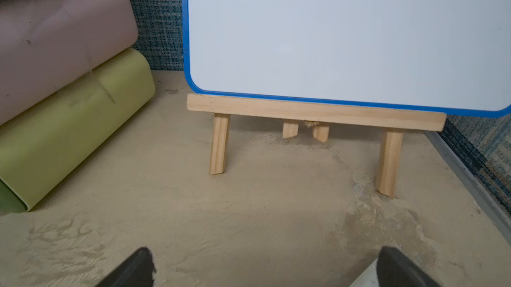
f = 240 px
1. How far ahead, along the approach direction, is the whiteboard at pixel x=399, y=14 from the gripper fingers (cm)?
15.2cm.
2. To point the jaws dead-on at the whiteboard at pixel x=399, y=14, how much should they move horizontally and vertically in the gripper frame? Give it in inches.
Right: 4.3in and up: 3.1in.
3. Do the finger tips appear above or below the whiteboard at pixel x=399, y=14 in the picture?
Below.
